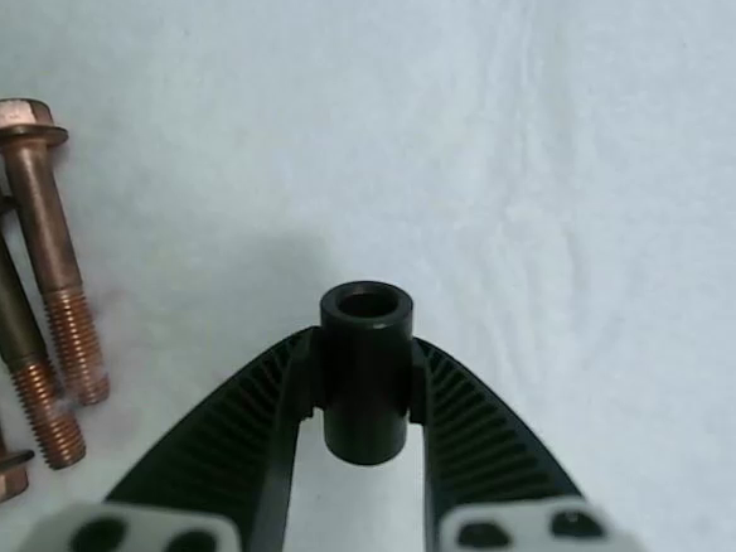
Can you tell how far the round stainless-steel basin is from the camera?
The camera can't see the round stainless-steel basin from here.
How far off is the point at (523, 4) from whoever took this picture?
0.145 m
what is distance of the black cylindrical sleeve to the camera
0.124 m
